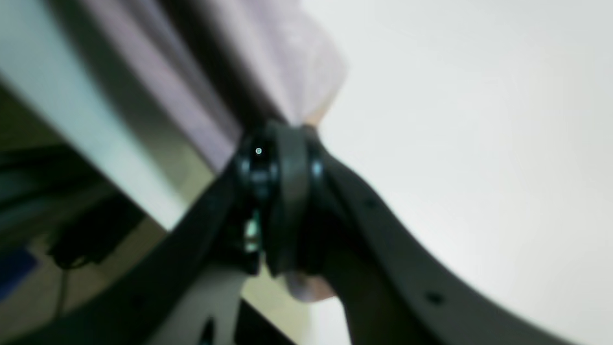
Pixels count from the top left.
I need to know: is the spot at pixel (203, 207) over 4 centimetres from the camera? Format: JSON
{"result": true}
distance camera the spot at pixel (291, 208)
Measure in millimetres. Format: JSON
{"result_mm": 93}
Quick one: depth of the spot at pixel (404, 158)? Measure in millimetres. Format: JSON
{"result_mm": 179}
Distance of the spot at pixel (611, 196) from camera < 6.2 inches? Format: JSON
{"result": false}
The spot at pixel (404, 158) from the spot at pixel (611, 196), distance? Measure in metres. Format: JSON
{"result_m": 0.125}
